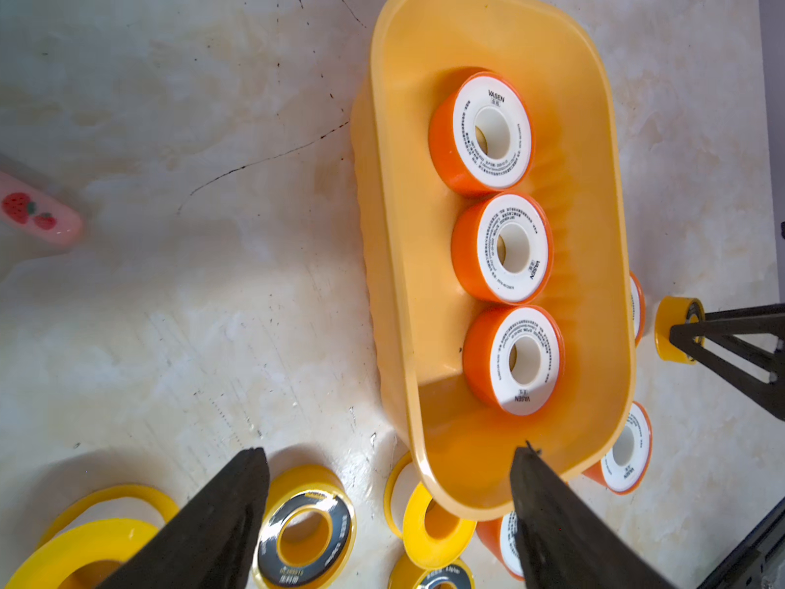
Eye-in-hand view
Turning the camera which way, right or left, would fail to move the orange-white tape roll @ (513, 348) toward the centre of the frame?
left

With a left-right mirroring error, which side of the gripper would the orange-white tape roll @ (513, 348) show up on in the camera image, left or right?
left

